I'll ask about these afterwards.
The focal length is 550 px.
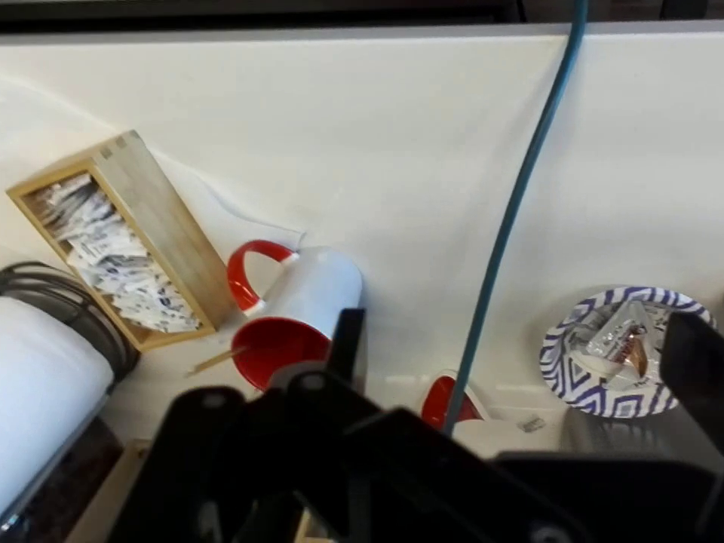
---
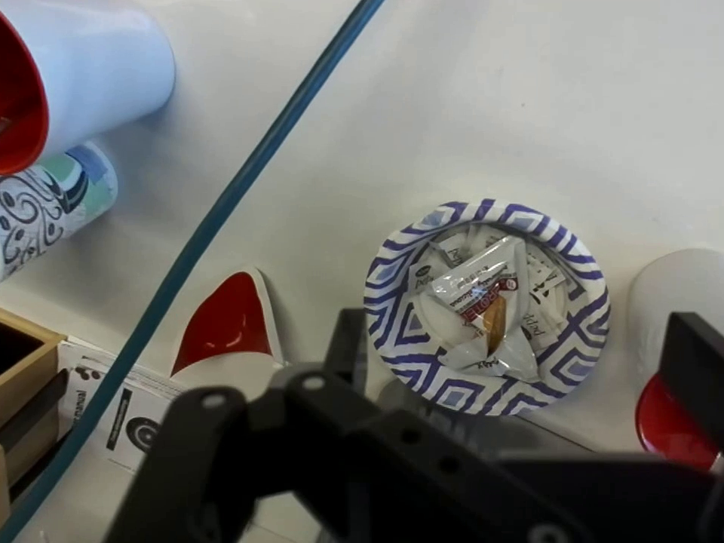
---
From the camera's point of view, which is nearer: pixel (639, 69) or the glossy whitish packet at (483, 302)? pixel (639, 69)
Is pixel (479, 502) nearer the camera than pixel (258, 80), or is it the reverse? pixel (479, 502)
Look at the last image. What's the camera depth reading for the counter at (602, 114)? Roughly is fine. 29 centimetres
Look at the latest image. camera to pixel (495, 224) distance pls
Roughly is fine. 32 centimetres
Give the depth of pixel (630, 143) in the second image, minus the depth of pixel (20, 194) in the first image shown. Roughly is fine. -15 centimetres
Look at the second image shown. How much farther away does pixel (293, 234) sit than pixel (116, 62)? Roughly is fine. 8 centimetres
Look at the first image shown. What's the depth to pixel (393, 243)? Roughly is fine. 48 centimetres
